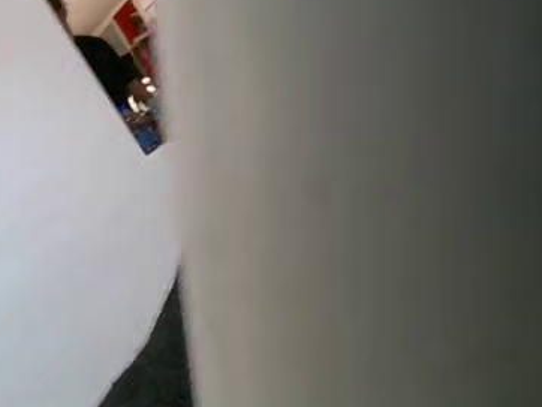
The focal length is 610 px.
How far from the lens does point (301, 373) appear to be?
0.06m

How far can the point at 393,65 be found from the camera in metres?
0.05

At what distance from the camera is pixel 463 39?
4.5 cm

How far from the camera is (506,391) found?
55mm

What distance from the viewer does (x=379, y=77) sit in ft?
0.16

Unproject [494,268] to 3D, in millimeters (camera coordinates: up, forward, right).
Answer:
(-5, 50, 19)

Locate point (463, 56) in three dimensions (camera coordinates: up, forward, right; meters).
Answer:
(0.011, 0.045, 0.014)

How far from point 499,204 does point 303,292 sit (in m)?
0.02

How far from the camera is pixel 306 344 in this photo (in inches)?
2.26

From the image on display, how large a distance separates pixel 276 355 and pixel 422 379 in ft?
0.05

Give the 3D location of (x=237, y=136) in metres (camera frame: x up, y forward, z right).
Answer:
(0.006, 0.056, -0.003)

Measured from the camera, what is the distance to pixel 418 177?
1.93 inches

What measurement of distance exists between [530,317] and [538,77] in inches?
0.81

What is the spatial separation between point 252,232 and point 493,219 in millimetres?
21

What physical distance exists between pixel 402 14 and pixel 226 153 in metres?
0.02

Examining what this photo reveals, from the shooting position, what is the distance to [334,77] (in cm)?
4.9

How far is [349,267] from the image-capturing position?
5.3 centimetres
